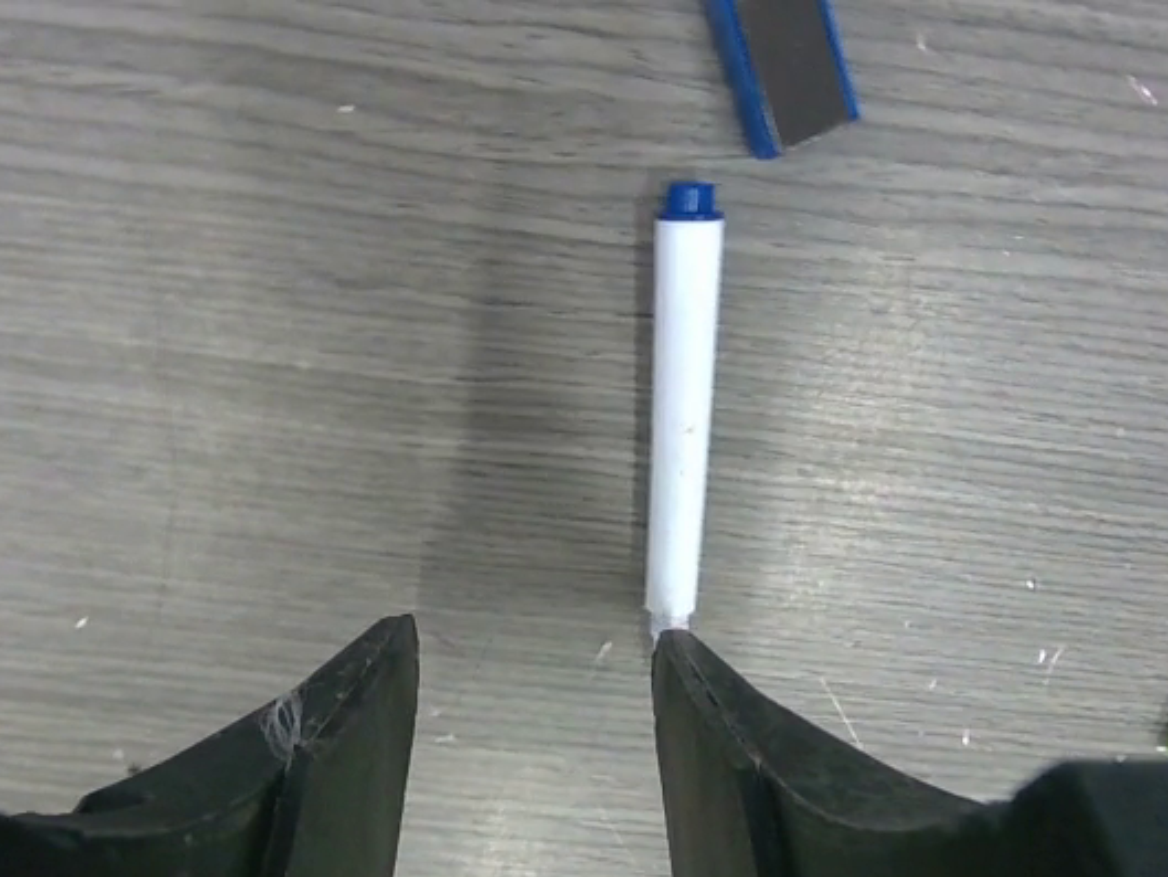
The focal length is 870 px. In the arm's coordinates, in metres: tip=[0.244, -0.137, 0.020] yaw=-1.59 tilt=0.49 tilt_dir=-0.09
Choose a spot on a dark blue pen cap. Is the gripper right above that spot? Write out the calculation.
Dark blue pen cap: pixel (687, 197)
Where the gripper would land: (525, 602)
Gap right in the picture ≈ 0.024 m
Gap up in the picture ≈ 0.070 m
Picture right, in the arm's axes = (cos(yaw), sin(yaw)) = (cos(-1.59), sin(-1.59)) = (-0.019, -1.000)
Picture up, in the arm's axes = (-sin(yaw), cos(yaw)) = (1.000, -0.019)
Move = gap right · picture right + gap up · picture up = 0.024 · (-0.019, -1.000) + 0.070 · (1.000, -0.019) = (0.070, -0.025) m
Target = tip + move = (0.244, -0.137) + (0.070, -0.025) = (0.314, -0.162) m
Length of the move = √(0.070² + (-0.025)²) = 0.074 m
Lined up (within 0.02 m)? 0.074 ≥ 0.02, so no
